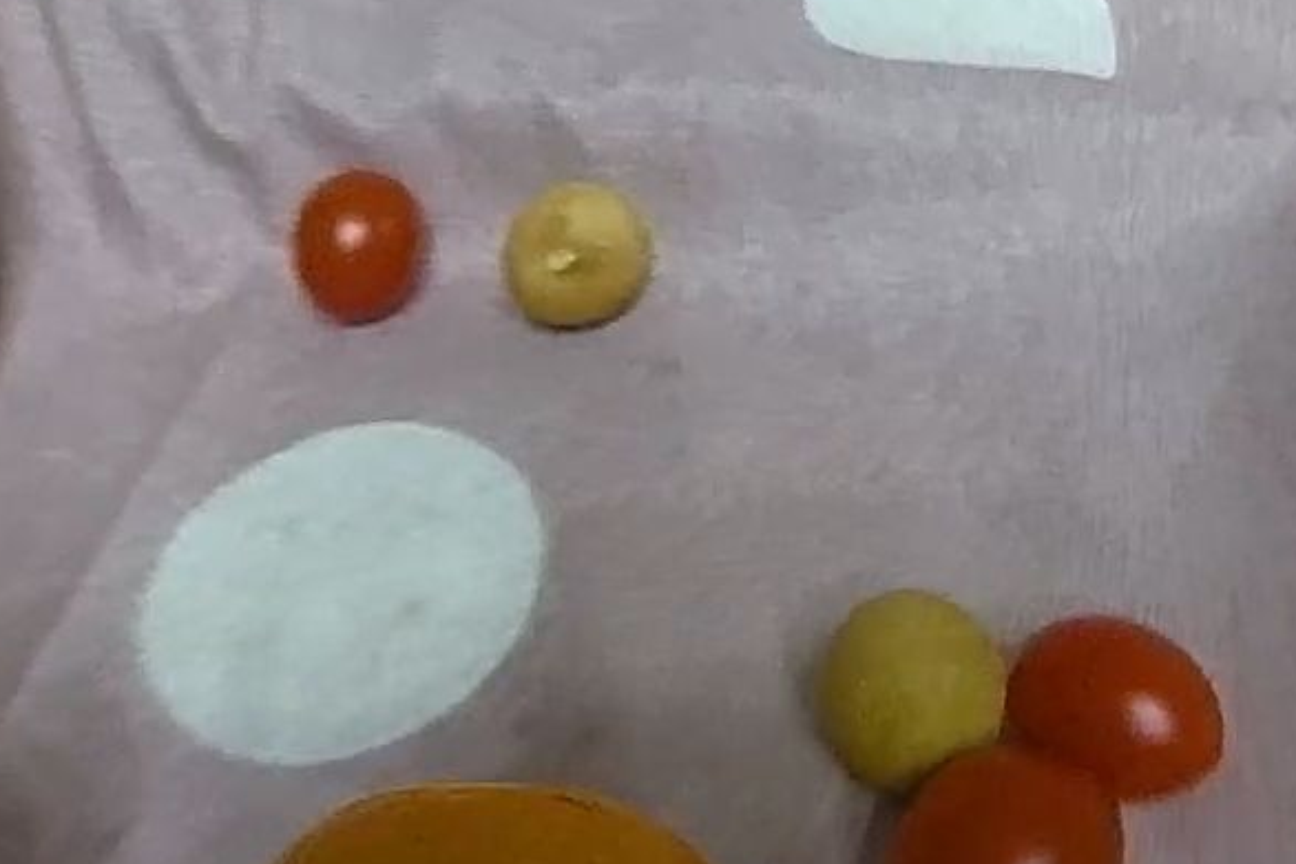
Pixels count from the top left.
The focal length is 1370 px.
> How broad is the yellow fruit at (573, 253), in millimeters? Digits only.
27
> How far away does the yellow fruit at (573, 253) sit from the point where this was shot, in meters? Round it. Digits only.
0.24
